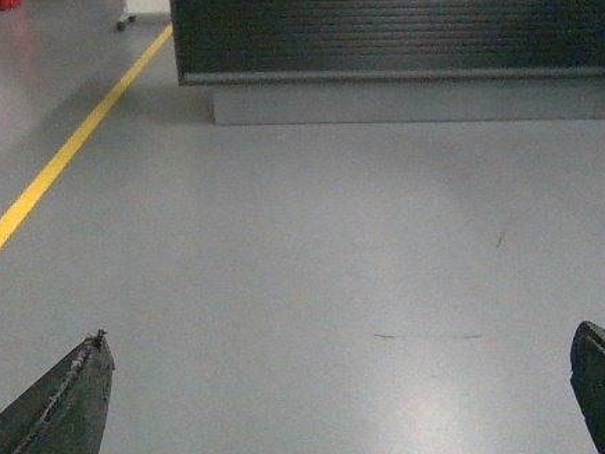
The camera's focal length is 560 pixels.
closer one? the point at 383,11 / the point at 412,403 the point at 412,403
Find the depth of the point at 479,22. around 1.590 m
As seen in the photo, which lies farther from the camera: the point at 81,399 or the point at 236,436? the point at 236,436
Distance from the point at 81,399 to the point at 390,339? around 0.892 m
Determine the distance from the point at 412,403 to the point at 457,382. around 0.085 m
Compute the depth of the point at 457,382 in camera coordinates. around 0.858 m
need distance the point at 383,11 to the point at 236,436 around 1.237 m
